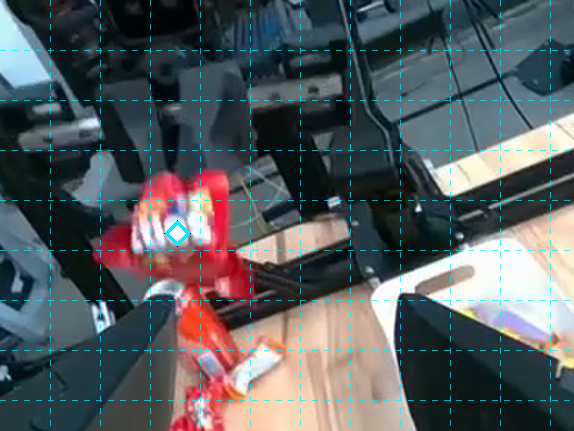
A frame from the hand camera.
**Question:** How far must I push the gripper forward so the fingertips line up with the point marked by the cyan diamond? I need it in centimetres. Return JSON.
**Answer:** {"value_cm": 12.5}

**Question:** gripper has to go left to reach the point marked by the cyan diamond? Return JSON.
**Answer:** {"value": true}

